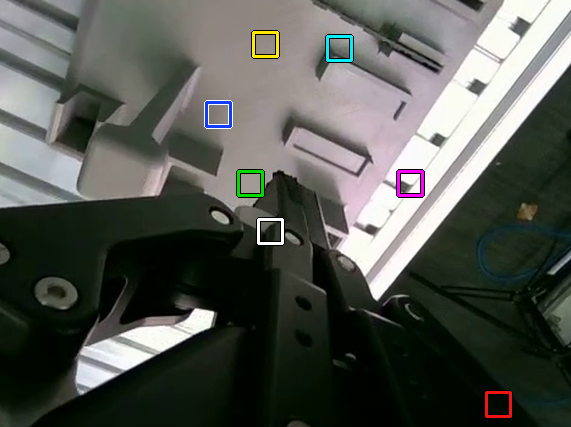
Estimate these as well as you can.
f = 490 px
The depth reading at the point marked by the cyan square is 30 centimeters.
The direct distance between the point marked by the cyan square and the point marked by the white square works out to 20 centimeters.
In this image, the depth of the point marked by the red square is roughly 10 centimeters.
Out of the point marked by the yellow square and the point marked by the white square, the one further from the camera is the point marked by the yellow square.
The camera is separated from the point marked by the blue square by 31 centimeters.
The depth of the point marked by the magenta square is 35 centimeters.
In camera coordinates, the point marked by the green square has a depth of 34 centimeters.
